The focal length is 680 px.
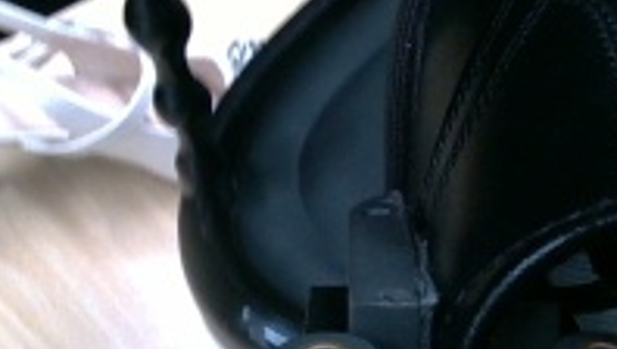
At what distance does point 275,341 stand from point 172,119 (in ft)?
0.225

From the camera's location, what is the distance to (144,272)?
0.331 meters

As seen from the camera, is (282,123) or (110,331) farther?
(110,331)

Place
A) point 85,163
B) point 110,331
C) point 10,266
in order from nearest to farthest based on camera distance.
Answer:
point 110,331 < point 10,266 < point 85,163

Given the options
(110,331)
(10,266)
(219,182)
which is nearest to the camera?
(219,182)

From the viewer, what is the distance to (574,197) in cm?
7.5

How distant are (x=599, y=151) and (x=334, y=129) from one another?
157 mm

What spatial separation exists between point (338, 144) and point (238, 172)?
3.4cm

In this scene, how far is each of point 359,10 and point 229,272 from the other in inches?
3.95

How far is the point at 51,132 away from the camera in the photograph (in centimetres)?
32.2

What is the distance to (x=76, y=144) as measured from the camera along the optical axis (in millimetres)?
316

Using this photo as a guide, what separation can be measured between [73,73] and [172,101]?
0.184 m

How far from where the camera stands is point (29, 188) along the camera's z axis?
14.46 inches

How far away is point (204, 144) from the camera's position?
0.207 meters

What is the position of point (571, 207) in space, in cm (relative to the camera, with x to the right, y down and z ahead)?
(3.0, 0.4, 7.4)

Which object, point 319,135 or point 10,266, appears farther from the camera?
point 10,266

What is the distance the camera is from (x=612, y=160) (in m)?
0.074

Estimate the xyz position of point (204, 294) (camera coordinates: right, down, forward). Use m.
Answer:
(-0.031, 0.037, 0.208)

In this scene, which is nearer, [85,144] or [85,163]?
[85,144]

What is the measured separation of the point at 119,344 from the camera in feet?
1.013

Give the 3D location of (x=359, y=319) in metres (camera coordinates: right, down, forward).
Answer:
(0.006, 0.018, 0.082)

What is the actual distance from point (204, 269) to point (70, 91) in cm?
14.3

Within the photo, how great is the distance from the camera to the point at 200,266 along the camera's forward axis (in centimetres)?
21.1
